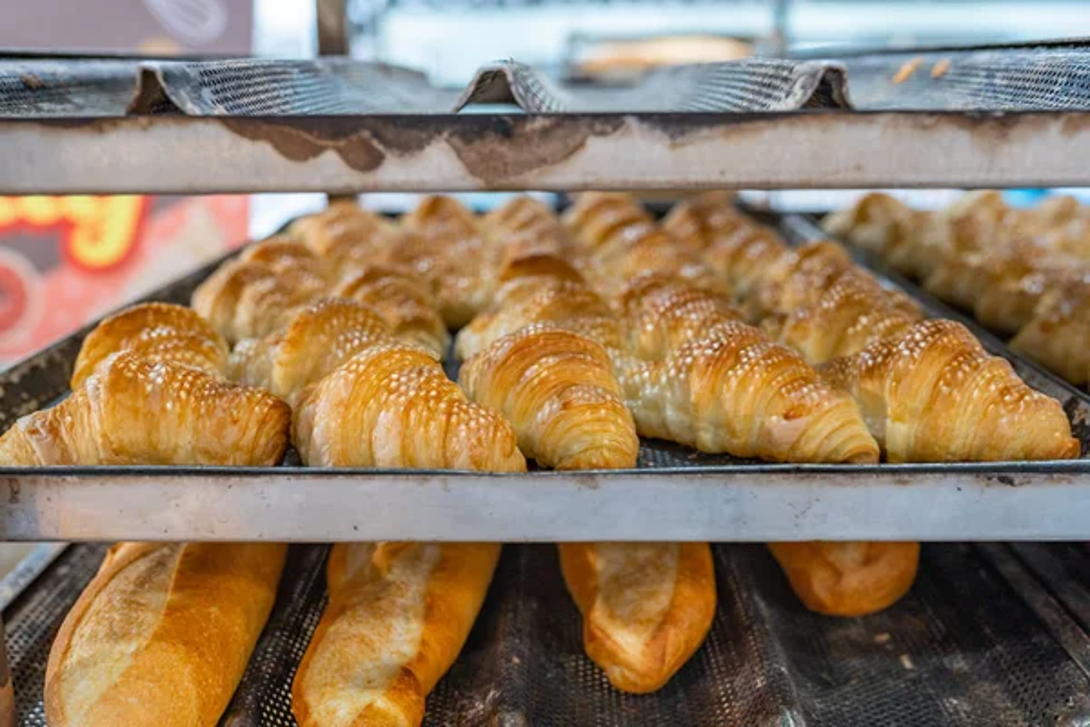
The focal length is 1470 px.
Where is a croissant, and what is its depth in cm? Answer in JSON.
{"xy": [745, 400], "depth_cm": 66.8}
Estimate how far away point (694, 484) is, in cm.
57.9
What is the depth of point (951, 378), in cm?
66.7
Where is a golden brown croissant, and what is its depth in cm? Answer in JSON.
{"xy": [951, 400], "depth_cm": 65.6}
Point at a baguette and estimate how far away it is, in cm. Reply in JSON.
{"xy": [642, 606], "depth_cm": 68.8}
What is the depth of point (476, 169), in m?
0.57
